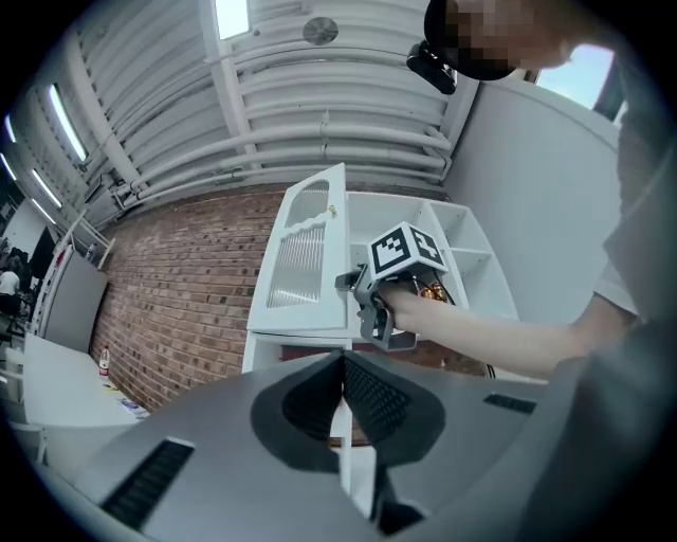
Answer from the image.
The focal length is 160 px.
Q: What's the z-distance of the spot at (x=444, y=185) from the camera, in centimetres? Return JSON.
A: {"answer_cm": 132.8}
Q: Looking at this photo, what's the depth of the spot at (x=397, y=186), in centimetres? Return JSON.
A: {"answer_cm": 130.5}
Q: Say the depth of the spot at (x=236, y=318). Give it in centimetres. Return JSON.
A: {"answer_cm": 71.8}
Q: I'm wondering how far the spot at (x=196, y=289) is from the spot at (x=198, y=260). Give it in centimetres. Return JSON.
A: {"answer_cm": 22.6}
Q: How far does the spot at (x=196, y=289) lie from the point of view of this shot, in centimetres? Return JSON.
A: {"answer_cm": 77.9}
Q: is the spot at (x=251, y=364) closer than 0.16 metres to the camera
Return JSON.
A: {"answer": false}
